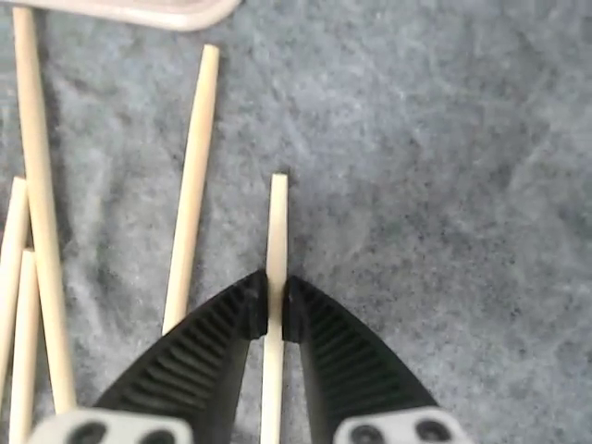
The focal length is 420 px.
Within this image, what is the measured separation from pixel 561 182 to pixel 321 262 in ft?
0.226

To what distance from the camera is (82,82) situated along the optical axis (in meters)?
0.115

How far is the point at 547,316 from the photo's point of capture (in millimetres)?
120

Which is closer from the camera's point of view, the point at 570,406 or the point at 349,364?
the point at 349,364

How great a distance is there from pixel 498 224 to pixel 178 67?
97 mm

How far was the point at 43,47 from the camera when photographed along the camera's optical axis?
0.114m

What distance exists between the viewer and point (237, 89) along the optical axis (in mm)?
113

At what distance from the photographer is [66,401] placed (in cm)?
12.7

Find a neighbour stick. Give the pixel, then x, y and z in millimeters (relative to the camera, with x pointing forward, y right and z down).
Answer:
(190,194), at (117, -32, -8)

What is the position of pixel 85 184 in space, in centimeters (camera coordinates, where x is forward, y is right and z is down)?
(11.9, -6.2, -1.1)

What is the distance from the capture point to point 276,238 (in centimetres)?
11.9

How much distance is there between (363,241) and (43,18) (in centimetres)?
10.7

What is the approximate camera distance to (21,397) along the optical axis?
128mm

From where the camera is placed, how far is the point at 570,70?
0.109 meters

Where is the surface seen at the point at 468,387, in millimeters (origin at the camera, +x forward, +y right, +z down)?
(125, 49, 49)

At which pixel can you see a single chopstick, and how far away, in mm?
[276,217], 118 mm

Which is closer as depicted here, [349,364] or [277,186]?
[349,364]

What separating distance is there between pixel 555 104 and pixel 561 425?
9.5cm
